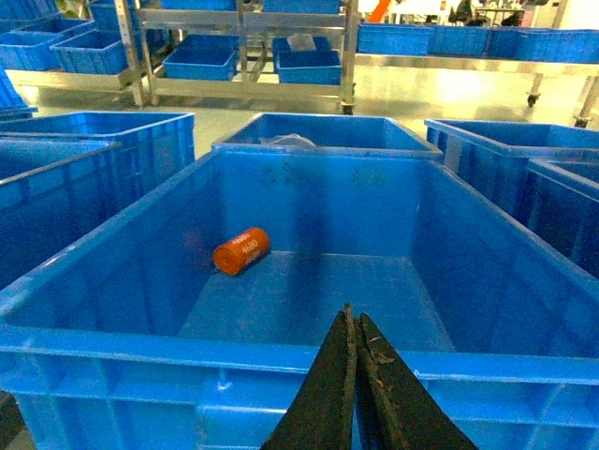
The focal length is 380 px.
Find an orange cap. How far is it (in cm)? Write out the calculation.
Location: (246, 247)
Edge pixels: (218, 267), (265, 232)
Size in pixels = sqrt((265 - 218)**2 + (267 - 232)**2) = 59 px
Physical size ~ 8.9 cm
Depth = focal length * physical size / size in pixels = 380 * 8.9 / 59 = 57.3 cm
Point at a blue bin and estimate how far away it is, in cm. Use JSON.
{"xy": [134, 347], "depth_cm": 15.6}
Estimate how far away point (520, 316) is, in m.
0.276
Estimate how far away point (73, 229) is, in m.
0.475
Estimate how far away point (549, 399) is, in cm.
15.7
